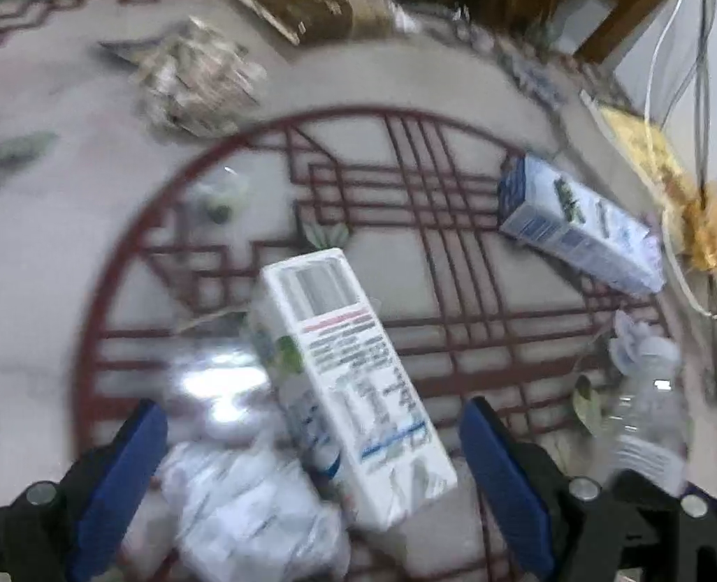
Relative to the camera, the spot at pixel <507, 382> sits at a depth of 24 centimetres.
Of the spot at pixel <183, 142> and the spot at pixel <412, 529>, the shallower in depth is the spot at pixel <412, 529>.
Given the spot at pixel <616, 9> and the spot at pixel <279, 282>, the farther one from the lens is the spot at pixel <616, 9>.
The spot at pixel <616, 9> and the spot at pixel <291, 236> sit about 63 centimetres from each other.
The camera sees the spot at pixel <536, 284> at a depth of 28 centimetres.
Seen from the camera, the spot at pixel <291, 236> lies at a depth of 24 centimetres.
